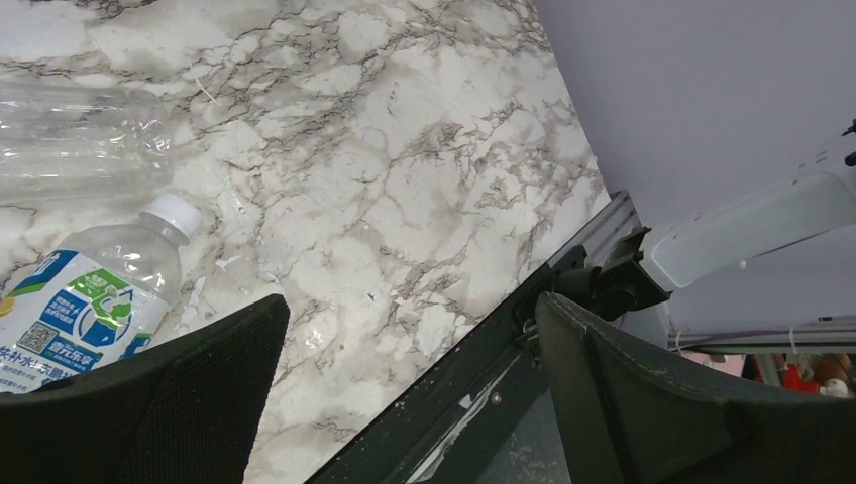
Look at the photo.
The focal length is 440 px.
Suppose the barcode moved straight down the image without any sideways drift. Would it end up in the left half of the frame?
yes

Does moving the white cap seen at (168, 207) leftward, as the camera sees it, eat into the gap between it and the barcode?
yes

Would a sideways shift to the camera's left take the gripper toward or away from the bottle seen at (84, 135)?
toward

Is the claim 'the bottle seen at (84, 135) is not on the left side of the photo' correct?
no

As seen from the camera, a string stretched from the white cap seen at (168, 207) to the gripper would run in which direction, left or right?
right

